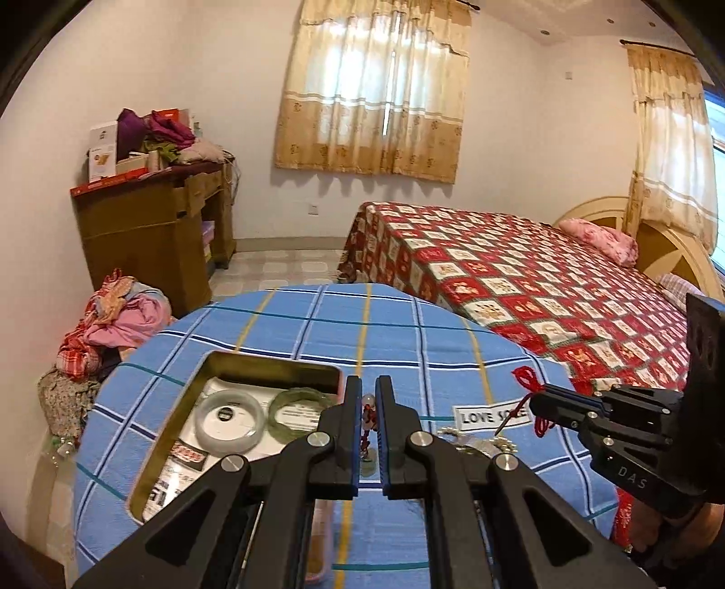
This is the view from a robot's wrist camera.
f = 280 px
What's the z-distance of the spot at pixel x=533, y=190 from the camera?
About 238 centimetres
depth of the spot at pixel x=171, y=134
About 96 centimetres
Relative to the camera, is the spot at pixel x=529, y=198 farther off than the spot at pixel x=305, y=298? (yes/no)
Yes
distance from camera to the spot at pixel x=528, y=420?
About 26 centimetres
How far does the spot at pixel x=241, y=215 lie from the point of view of this shot?
About 201 centimetres
What distance separates the spot at pixel x=296, y=175 from the camera?
About 195 centimetres
Taking depth into account, what's the distance between the spot at pixel x=529, y=198 and the spot at pixel x=171, y=134?
About 315 centimetres
